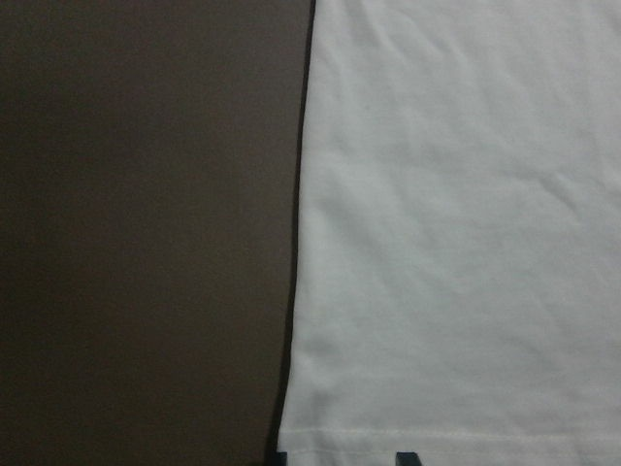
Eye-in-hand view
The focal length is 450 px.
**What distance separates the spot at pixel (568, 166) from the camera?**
18.9 centimetres

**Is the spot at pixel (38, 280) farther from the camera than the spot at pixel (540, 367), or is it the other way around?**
the spot at pixel (540, 367)

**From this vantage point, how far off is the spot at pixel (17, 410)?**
14.4 centimetres

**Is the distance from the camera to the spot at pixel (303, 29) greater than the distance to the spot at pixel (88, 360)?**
yep

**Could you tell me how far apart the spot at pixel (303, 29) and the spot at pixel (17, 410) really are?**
16.9 centimetres

